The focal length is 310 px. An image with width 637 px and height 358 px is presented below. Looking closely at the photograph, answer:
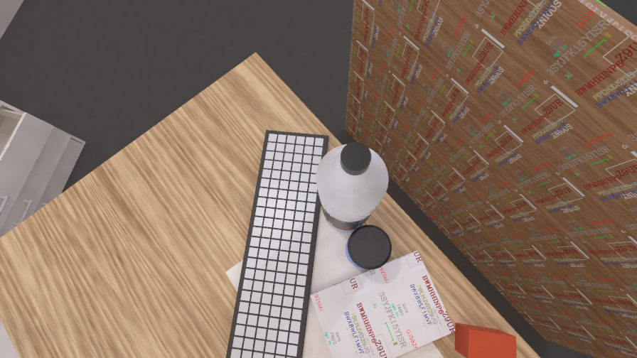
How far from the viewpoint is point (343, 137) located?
1607 millimetres

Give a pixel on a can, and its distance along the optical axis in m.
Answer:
(368,247), 0.464 m

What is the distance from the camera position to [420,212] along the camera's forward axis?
1486 millimetres

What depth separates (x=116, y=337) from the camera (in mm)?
566

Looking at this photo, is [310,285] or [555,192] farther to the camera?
[555,192]

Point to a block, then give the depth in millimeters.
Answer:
(483, 342), 480 millimeters

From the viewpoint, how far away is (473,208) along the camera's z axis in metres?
1.05

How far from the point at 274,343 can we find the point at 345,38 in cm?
164.7

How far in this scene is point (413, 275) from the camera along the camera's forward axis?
1.792 feet

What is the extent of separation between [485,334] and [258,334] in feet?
1.21

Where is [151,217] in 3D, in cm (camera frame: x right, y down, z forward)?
(-33.3, 7.6, 62.1)

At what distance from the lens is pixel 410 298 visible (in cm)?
53.6

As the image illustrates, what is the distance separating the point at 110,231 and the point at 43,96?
1719 millimetres

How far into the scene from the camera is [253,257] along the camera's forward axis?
1.889 ft

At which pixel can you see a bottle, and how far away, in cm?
[350,185], 33.3 cm

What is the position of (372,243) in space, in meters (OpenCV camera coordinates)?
(0.081, 0.096, 0.466)

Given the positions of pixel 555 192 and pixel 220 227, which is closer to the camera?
pixel 220 227

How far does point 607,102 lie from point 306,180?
0.50 m

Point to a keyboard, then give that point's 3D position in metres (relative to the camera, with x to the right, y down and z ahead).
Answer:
(279, 250), at (-0.071, 0.132, 0.577)

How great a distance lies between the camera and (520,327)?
1336 mm
